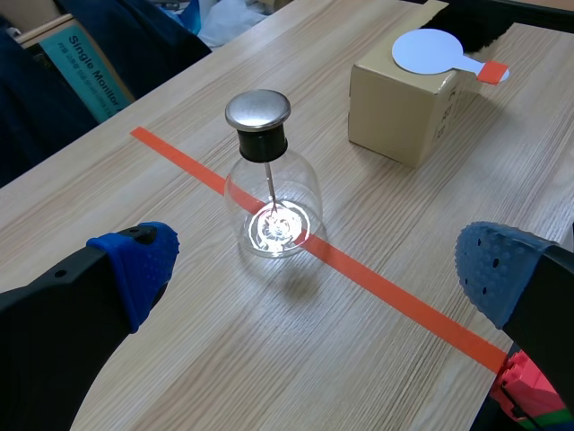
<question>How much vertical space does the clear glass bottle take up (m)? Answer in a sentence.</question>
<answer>The clear glass bottle rises 0.154 meters from the table.</answer>
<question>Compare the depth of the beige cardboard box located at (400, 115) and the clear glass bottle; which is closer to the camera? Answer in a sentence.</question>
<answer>Between the beige cardboard box located at (400, 115) and the clear glass bottle, the one closer to the camera is the clear glass bottle.</answer>
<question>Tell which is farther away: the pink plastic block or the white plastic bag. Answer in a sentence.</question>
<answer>Of the pink plastic block and the white plastic bag, the more remote from the camera is the white plastic bag.</answer>
